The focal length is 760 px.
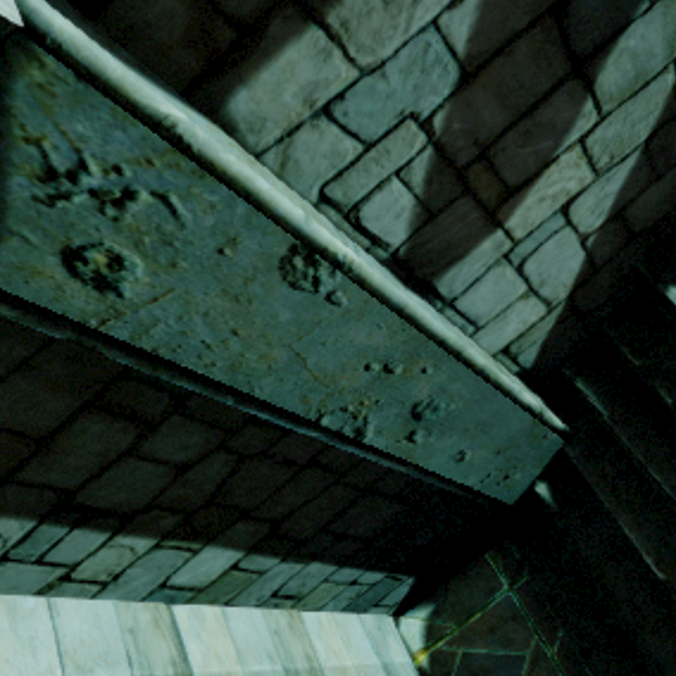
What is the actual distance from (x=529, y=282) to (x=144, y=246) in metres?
2.03

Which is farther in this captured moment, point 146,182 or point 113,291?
point 113,291

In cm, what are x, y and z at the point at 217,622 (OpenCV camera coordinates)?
(-55, 125, 377)

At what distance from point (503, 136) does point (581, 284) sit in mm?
1329

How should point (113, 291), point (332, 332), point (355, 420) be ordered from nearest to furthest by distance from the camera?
point (113, 291) < point (332, 332) < point (355, 420)

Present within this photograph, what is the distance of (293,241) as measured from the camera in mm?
2088

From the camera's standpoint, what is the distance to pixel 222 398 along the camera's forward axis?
97.5 inches

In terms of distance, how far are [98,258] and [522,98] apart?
4.82ft

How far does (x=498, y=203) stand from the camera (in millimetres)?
2829

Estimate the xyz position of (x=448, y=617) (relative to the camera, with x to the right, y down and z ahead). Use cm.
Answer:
(70, 169, 516)

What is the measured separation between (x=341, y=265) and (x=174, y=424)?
1082 millimetres

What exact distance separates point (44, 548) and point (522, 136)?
2413mm

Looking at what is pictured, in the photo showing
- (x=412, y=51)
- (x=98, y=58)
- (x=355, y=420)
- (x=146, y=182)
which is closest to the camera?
(x=98, y=58)

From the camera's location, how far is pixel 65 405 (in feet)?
8.46

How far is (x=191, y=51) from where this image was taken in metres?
1.77

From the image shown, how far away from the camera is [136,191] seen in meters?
1.71

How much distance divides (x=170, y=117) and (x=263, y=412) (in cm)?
130

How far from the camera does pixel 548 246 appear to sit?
326 centimetres

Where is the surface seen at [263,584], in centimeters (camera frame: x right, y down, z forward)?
(-42, 132, 455)

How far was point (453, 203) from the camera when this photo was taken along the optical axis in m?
2.69

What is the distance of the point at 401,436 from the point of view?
336 centimetres

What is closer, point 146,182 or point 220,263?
point 146,182

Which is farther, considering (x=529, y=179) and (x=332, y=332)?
(x=529, y=179)
